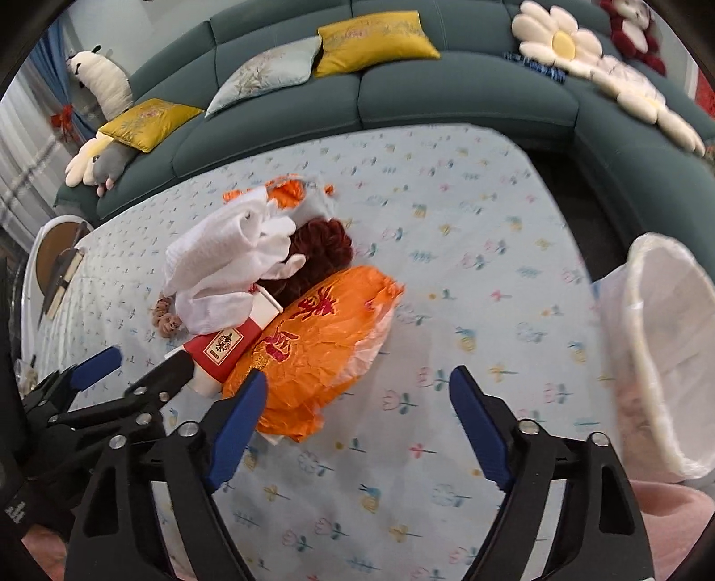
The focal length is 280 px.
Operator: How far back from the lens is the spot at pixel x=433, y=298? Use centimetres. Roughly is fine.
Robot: Depth: 21 centimetres.
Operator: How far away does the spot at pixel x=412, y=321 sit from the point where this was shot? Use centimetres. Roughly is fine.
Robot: The camera is 21 centimetres from the spot at pixel x=412, y=321.
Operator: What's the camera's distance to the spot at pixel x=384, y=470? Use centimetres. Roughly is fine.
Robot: That's 16 centimetres.
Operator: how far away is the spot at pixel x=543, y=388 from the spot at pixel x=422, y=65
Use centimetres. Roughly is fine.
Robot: Somewhere around 89 centimetres.
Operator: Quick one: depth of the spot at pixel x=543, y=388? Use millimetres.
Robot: Maybe 161 millimetres.
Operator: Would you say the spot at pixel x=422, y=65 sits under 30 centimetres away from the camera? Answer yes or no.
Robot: no
